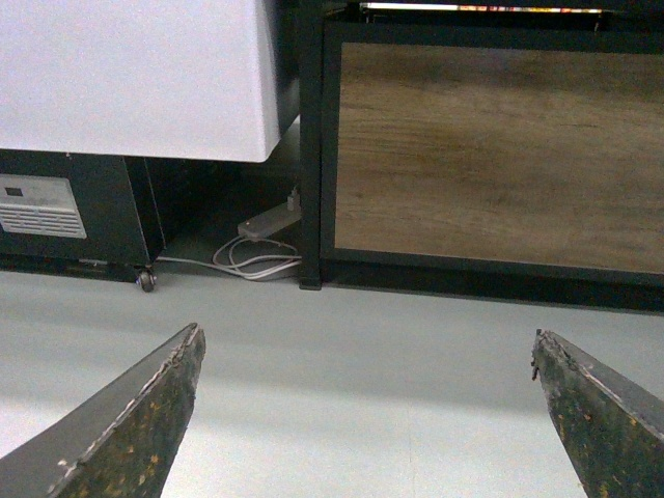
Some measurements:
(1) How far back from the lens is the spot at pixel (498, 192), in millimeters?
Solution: 808 mm.
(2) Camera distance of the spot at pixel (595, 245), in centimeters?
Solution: Maybe 83.9 cm.
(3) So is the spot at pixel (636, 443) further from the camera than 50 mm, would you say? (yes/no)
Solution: yes
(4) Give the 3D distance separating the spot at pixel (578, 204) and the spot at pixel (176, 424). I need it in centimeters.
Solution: Roughly 88.9 cm.
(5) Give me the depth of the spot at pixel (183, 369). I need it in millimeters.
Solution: Looks like 86 mm.
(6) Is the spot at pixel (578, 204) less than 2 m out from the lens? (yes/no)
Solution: yes
